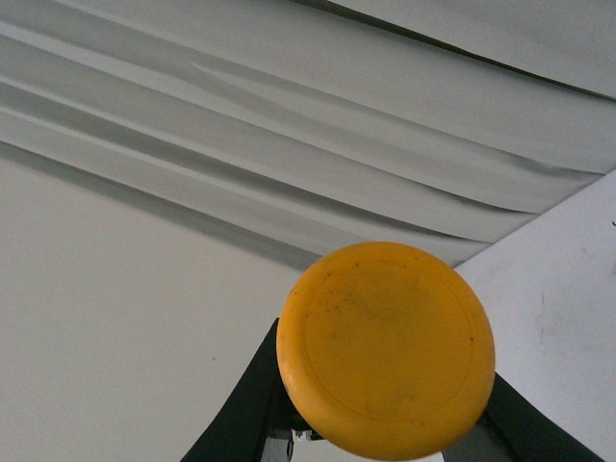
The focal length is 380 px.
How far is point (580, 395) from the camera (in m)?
0.396
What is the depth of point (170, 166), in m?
0.696
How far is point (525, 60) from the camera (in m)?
0.330
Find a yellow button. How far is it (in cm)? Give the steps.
Pixel: (386, 346)
Edges: (277, 351), (493, 351)
Size in the image = 493 - 277 = 216 px
Real size ~ 3.7 cm
Distance from the camera = focal length * real size / size in the image = 380 * 3.7 / 216 = 6.5 cm
